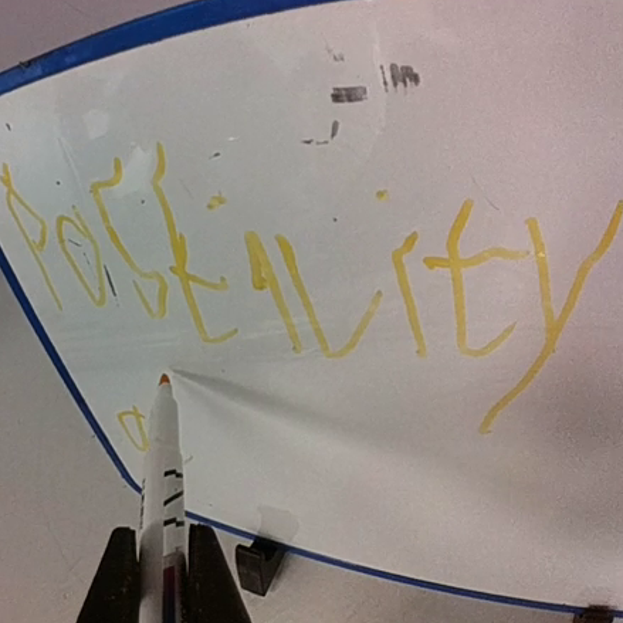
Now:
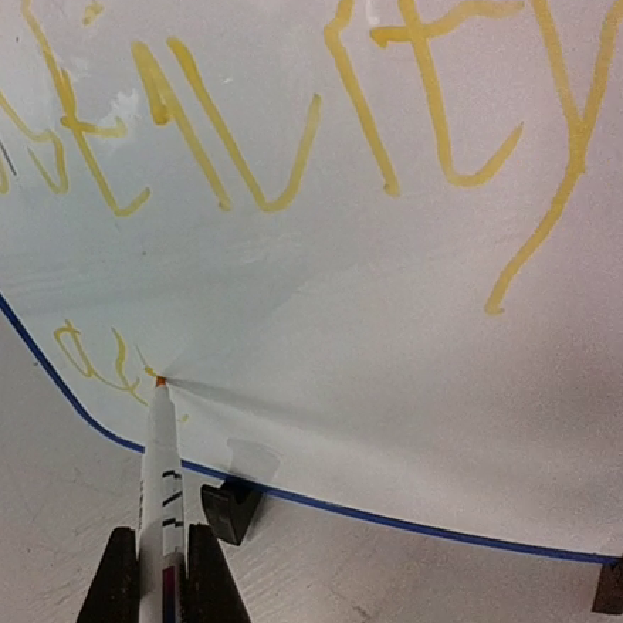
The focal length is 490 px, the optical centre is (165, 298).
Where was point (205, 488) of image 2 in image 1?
[239, 548]
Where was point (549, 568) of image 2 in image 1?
[527, 617]
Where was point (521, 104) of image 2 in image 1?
[517, 311]
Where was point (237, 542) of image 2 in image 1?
[263, 593]
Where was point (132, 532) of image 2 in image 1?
on the gripper
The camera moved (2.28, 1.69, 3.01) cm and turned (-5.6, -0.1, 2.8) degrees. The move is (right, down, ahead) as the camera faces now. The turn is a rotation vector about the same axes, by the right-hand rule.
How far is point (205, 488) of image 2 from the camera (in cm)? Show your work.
Same point in image 1: (239, 548)
Lens distortion: too large to triangulate
Estimated depth ≈ 17.8 cm
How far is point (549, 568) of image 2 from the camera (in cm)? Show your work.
Same point in image 1: (527, 617)
Lens distortion: too large to triangulate
Estimated depth ≈ 12.3 cm
